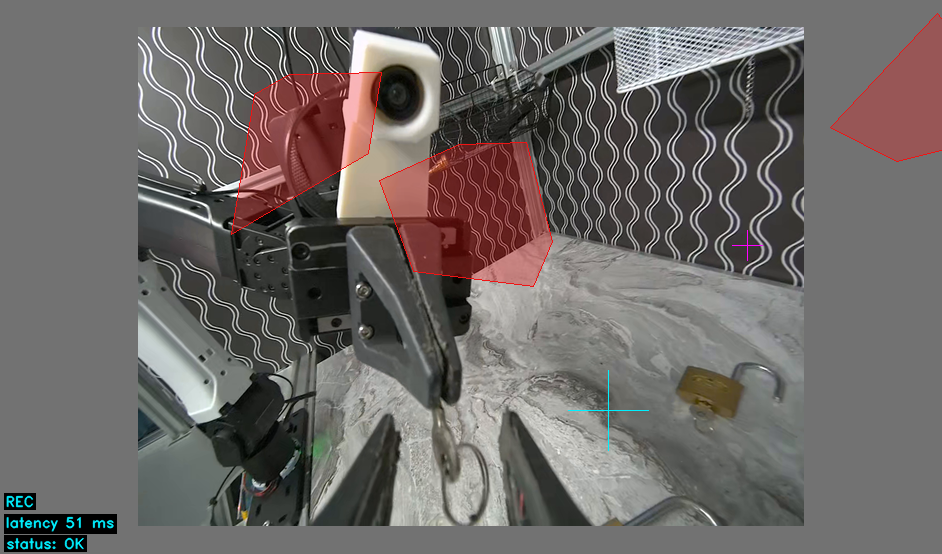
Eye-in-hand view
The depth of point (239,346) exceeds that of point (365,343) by 18.7 inches.
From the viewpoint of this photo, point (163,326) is 11.4 inches away.
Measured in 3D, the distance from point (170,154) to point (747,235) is 39.5 inches.
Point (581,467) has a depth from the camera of 12.6 inches.
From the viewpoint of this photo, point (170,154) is 18.1 inches away.
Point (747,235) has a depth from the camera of 19.3 inches.
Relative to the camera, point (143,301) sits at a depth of 10.9 inches.
